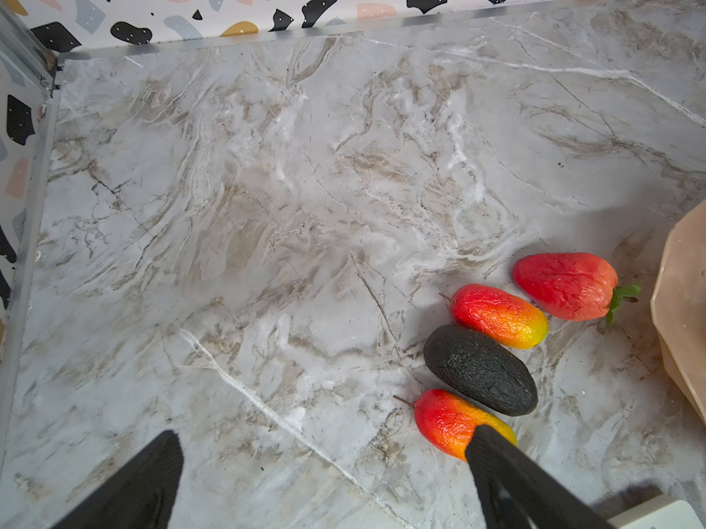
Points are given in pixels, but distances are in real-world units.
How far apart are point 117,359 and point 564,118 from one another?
0.535m

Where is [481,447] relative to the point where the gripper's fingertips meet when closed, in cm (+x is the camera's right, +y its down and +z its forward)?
(4.7, -0.2, -0.1)

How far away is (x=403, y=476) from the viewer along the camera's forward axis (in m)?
0.250

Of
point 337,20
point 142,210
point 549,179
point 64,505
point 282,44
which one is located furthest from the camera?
point 337,20

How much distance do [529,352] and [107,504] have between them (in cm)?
31.8

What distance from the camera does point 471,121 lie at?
1.200 feet

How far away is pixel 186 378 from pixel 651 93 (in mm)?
596

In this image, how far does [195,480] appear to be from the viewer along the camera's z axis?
23.5 centimetres

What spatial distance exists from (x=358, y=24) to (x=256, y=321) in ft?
1.304

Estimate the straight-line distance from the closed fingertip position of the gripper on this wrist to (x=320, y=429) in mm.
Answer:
184

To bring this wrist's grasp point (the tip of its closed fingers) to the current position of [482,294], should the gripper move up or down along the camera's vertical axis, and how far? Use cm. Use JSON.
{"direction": "up", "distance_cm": 2.9}

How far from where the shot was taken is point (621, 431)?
27.6 centimetres

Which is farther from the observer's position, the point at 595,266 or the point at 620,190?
the point at 620,190

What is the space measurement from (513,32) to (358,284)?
0.376 metres

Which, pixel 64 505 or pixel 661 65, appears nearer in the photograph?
pixel 64 505

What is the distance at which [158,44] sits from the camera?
1.278ft

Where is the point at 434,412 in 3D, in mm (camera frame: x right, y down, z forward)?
(62, 107, 233)

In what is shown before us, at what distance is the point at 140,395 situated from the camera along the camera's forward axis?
0.821ft

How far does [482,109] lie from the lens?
1.221ft

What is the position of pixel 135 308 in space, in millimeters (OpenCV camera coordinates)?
(-214, 41, 272)

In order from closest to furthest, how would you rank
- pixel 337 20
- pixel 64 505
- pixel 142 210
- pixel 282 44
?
pixel 64 505
pixel 142 210
pixel 282 44
pixel 337 20

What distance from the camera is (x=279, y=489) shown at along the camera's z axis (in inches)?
9.40

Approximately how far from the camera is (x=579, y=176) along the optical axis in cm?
35.2

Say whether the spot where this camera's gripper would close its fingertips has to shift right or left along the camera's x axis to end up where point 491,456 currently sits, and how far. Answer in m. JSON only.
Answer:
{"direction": "right", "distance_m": 0.048}

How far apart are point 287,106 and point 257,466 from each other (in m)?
0.356

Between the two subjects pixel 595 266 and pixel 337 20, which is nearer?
pixel 595 266

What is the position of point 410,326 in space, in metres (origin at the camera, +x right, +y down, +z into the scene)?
(0.053, 0.056, 0.289)
